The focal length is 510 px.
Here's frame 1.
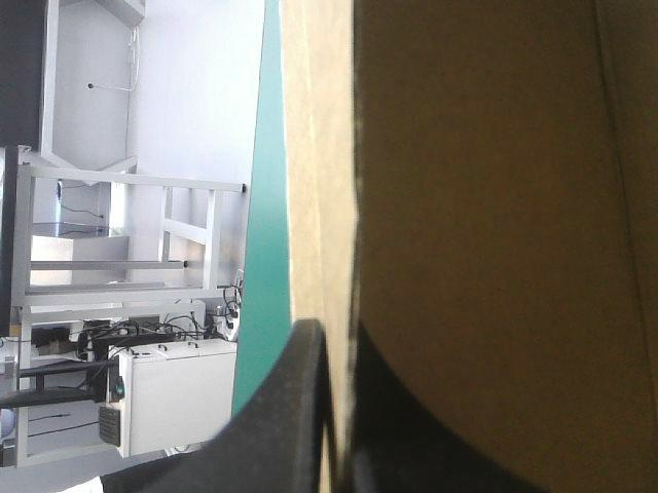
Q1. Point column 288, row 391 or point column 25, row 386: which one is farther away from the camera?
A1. point column 25, row 386

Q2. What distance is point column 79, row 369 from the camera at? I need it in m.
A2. about 2.18 m

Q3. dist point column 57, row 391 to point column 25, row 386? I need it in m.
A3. about 0.14 m

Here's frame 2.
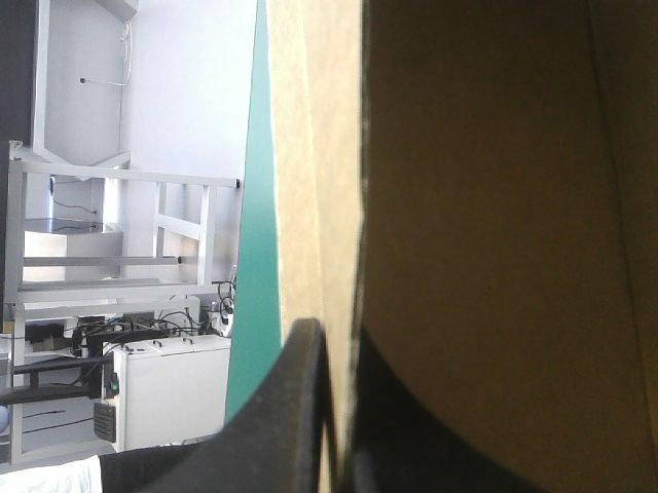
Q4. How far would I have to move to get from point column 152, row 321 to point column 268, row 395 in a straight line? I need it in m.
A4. about 2.77 m

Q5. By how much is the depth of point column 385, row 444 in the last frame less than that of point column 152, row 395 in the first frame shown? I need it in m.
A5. 1.97 m

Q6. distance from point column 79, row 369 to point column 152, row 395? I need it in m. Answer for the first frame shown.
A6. about 0.39 m

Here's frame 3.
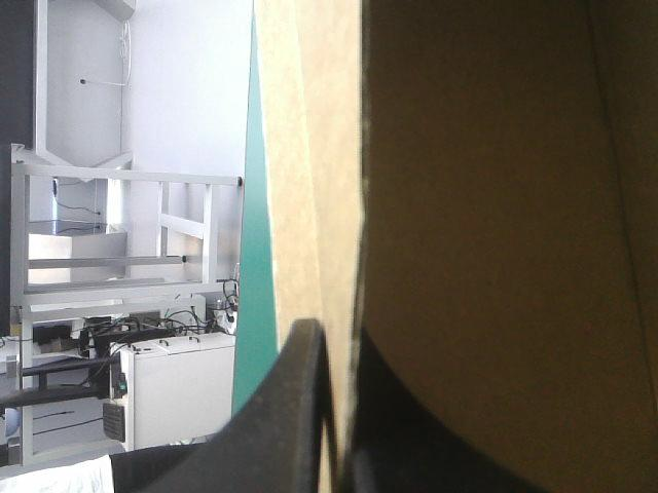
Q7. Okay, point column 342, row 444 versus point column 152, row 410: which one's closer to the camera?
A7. point column 342, row 444

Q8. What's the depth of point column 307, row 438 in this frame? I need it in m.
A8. about 0.07 m

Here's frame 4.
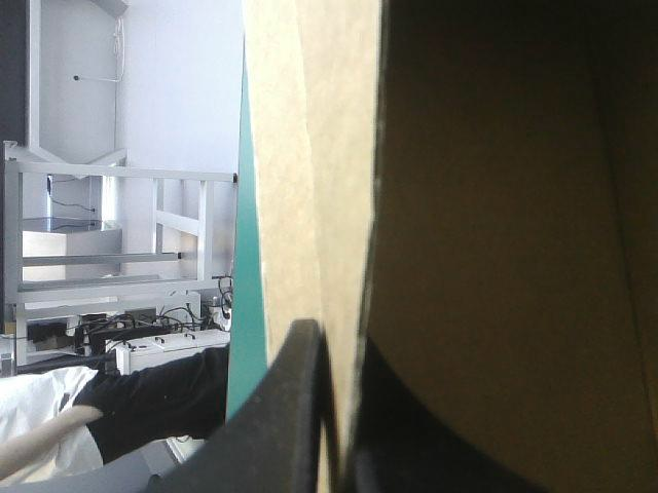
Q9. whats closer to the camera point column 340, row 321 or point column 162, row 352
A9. point column 340, row 321

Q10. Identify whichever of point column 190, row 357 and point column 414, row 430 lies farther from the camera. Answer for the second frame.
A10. point column 190, row 357

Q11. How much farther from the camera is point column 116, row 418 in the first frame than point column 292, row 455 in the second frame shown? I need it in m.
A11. 1.96 m

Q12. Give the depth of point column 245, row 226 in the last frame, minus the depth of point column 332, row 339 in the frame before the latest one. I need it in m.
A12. 0.42 m

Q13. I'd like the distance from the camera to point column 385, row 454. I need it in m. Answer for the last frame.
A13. about 0.07 m

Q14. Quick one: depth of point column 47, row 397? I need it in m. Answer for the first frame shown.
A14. about 2.12 m

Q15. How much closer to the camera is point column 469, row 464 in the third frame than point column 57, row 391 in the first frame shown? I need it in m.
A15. 2.09 m

